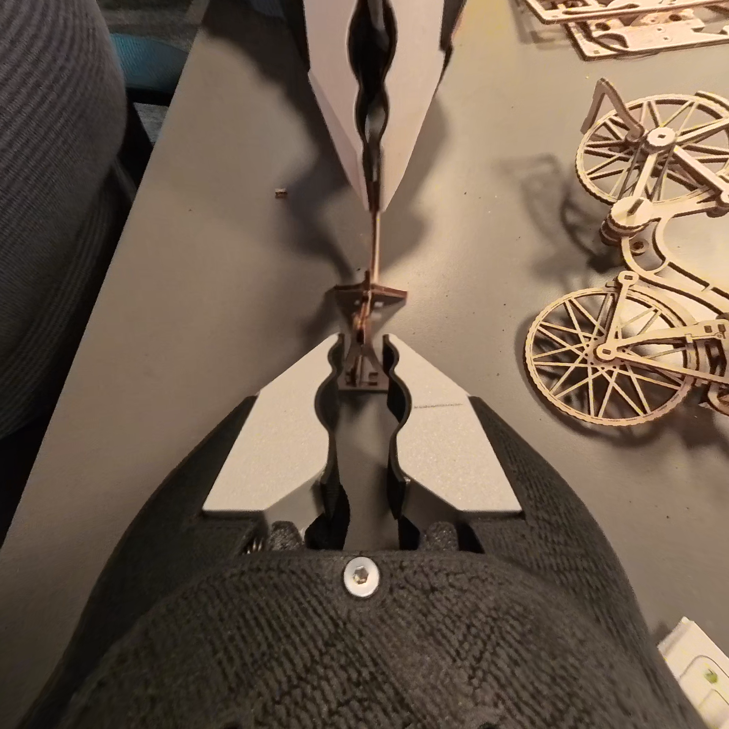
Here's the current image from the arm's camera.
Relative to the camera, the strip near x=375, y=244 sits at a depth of 16.0 centimetres.
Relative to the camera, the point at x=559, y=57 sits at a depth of 22.7 centimetres.
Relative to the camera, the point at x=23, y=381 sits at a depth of 18.7 centimetres.
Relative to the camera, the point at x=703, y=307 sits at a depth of 15.9 centimetres.
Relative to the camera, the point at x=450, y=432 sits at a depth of 8.2 centimetres.
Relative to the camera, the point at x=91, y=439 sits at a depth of 14.7 centimetres.
